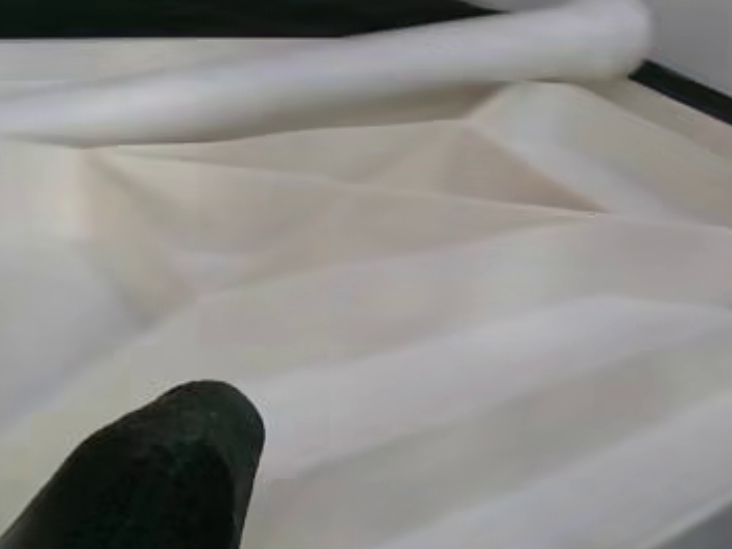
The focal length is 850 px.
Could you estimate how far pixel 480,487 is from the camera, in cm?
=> 20.0
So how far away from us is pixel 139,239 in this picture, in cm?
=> 31.0
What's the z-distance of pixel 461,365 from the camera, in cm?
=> 25.0
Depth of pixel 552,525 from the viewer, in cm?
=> 19.3
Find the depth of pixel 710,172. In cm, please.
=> 41.7
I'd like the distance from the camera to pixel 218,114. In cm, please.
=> 38.4
